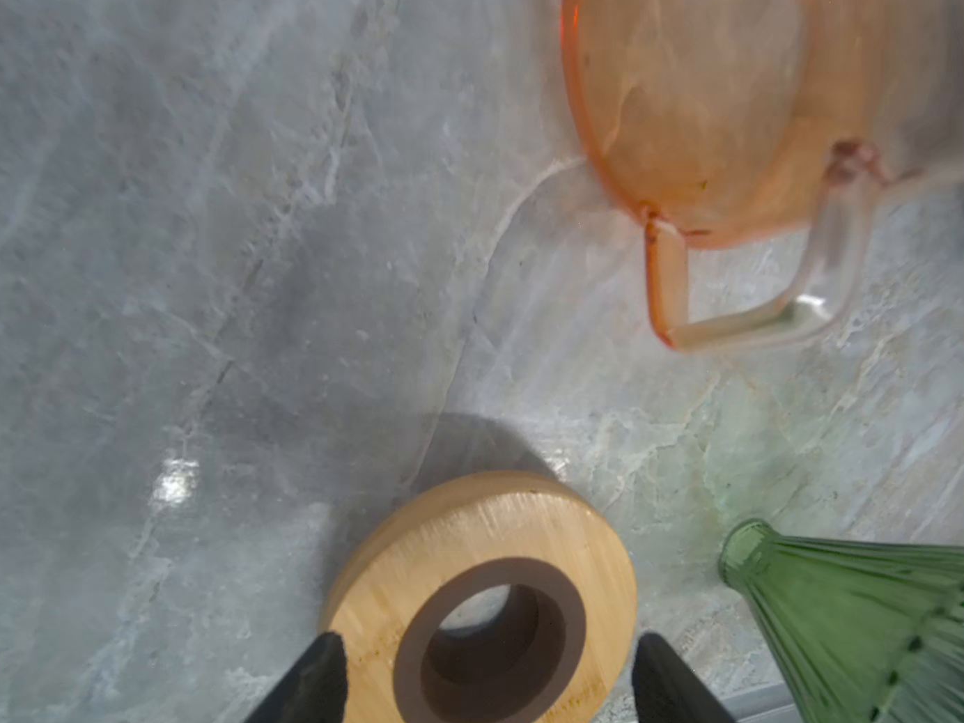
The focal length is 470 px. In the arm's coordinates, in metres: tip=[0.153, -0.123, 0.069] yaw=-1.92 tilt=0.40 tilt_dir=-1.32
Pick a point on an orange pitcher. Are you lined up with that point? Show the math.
Orange pitcher: pixel (781, 92)
Where the gripper would land: (448, 562)
Error right in the picture ≈ 0.121 m
Error up in the picture ≈ 0.124 m
Picture right, in the arm's axes = (cos(yaw), sin(yaw)) = (cos(-1.92), sin(-1.92)) = (-0.342, -0.940)
Picture up, in the arm's axes = (-sin(yaw), cos(yaw)) = (0.940, -0.342)
Move = error right · picture right + error up · picture up = 0.121 · (-0.342, -0.940) + 0.124 · (0.940, -0.342) = (0.075, -0.156) m
Goal = tip + move = (0.153, -0.123) + (0.075, -0.156) = (0.228, -0.279) m
Length of the move = √(0.075² + (-0.156)²) = 0.173 m
Lined up (within 0.02 m)? 0.173 ≥ 0.02, so no
